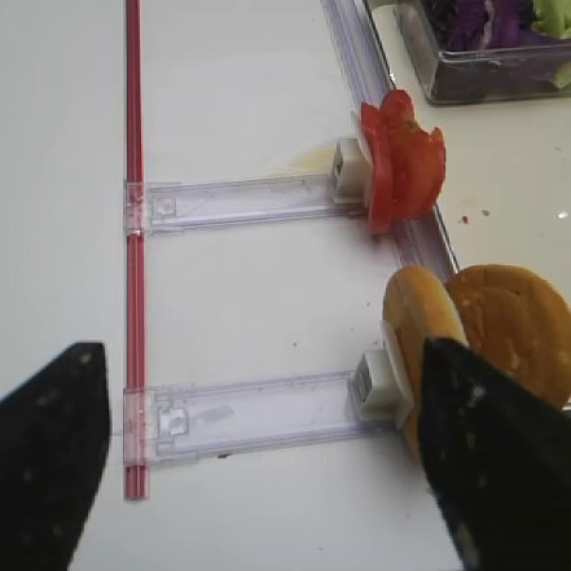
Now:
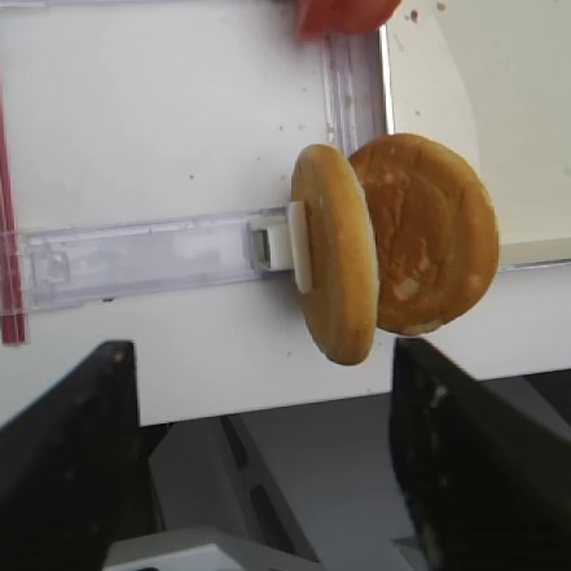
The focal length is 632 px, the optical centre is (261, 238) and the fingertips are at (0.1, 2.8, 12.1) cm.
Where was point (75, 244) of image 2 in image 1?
[195, 402]
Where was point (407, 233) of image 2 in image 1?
[493, 341]
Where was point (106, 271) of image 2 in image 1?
[221, 426]
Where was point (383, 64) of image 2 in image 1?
[441, 233]
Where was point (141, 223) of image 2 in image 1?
[253, 383]
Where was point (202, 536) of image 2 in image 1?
out of view
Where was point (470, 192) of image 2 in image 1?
[536, 282]
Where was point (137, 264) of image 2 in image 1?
[249, 420]
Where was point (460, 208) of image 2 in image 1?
[531, 298]
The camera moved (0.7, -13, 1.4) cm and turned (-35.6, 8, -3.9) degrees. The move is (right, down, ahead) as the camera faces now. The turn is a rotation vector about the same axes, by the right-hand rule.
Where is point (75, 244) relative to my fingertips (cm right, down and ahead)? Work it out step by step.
In image 1: (195, 402)
Lens distortion: small
Without the rotation = (195, 402) rotated by (35.6, -8, 3.9) degrees = (99, -15)
Parallax in y = -15 − 244 = -259 px
Pixels from centre = -15 − 238 = -253 px
Depth = (focal length × move down − pixels from centre × move ahead) / parallax = (632 × (-13) − (-253) × 1.4) / (-259) = (-8216 − (-354.2)) / (-259) = -7861.8 / (-259) = 30.4 cm
Right of the camera = (x − centre x) × depth / focal length = (75 − 261) × 30.4 / 632 = -8.9 cm
Down from the camera = (y − centre y) × depth / focal length = (244 − 238) × 30.4 / 632 = 0.3 cm
Offset = (right, down, depth) − fingertips = (-8.9, 0.3, 30.4) − (0.1, 2.8, 12.1) = (-9.0, -2.5, 18.3) cm
Between the fingers? no
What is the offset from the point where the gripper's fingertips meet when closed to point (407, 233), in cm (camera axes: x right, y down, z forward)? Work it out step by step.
In image 1: (493, 341)
Lens distortion: small
Without the rotation = (493, 341) rotated by (35.6, -8, 3.9) degrees = (417, -57)
Parallax in y = -57 − 233 = -290 px
Pixels from centre = -57 − 238 = -295 px
Depth = (focal length × move down − pixels from centre × move ahead) / parallax = (632 × (-13) − (-295) × 1.4) / (-290) = (-8216 − (-413)) / (-290) = -7803 / (-290) = 26.9 cm
Right of the camera = (x − centre x) × depth / focal length = (407 − 261) × 26.9 / 632 = 6.2 cm
Down from the camera = (y − centre y) × depth / focal length = (233 − 238) × 26.9 / 632 = -0.2 cm
Offset = (right, down, depth) − fingertips = (6.2, -0.2, 26.9) − (0.1, 2.8, 12.1) = (6.1, -3.0, 14.8) cm
Between the fingers? no
